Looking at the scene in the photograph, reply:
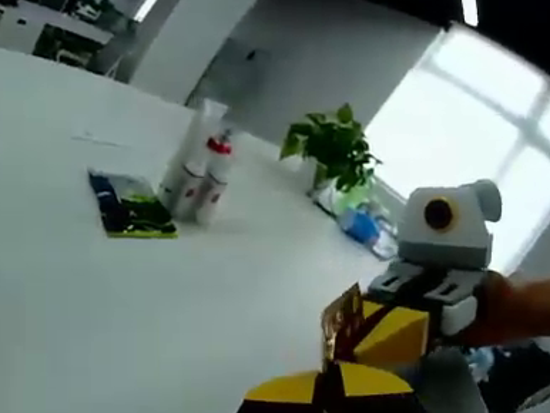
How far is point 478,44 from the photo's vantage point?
6.484ft

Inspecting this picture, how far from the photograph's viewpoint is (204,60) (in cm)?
279.4

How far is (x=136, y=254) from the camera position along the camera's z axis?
1.112ft

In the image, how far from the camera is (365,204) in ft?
4.15

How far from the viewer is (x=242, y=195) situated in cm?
72.5

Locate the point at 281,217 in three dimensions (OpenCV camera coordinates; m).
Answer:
(0.016, 0.026, 0.751)

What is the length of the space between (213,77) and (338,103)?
1721 mm

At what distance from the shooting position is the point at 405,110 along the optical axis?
2318 mm

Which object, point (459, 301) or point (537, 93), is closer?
point (459, 301)

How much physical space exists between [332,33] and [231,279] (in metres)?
3.06

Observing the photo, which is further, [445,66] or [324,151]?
[445,66]

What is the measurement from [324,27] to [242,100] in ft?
3.87

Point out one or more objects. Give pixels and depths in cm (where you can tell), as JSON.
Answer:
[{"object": "long white table", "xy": [34, 314]}, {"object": "green packet", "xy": [130, 208], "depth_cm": 40.2}]

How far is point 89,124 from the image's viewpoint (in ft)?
1.80

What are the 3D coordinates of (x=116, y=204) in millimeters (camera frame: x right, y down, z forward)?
(-228, -7, 390)

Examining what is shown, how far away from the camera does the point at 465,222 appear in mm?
189

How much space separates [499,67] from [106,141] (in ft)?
9.23

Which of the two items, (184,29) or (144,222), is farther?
(184,29)
